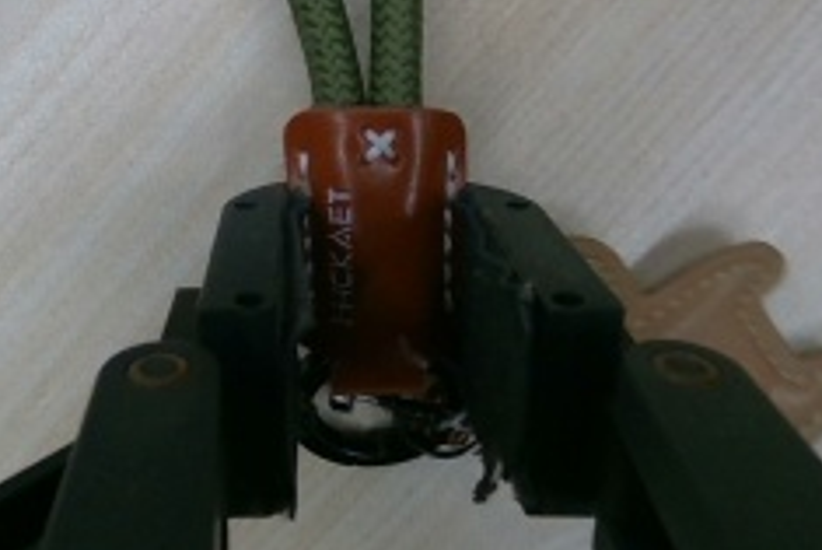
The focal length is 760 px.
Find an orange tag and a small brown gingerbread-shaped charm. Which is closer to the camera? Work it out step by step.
Orange tag: at (372, 159), depth ≈ 9.0 cm
Small brown gingerbread-shaped charm: at (704, 306), depth ≈ 11.1 cm
Comparison: 9.0 < 11.1
Answer: orange tag
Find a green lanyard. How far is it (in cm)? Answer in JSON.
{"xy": [390, 33], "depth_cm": 8.8}
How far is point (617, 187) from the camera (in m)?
0.115
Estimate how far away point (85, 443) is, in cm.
6.1
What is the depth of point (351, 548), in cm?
12.4
